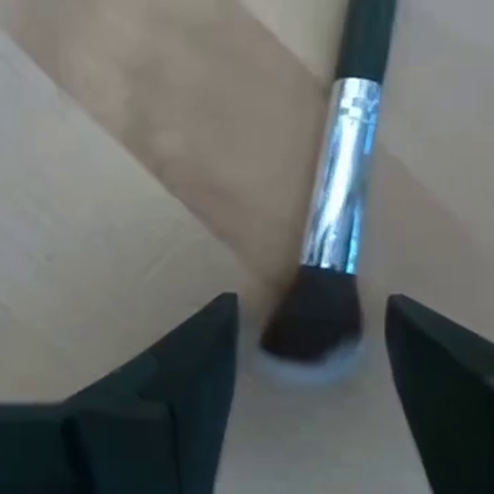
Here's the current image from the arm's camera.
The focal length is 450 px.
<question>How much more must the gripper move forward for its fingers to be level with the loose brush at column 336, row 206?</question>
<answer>0.9 centimeters</answer>
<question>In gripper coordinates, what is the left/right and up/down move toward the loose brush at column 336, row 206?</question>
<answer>0.5 centimeters to the right / 2.7 centimeters up</answer>
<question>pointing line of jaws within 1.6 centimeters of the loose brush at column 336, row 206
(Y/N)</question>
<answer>N</answer>
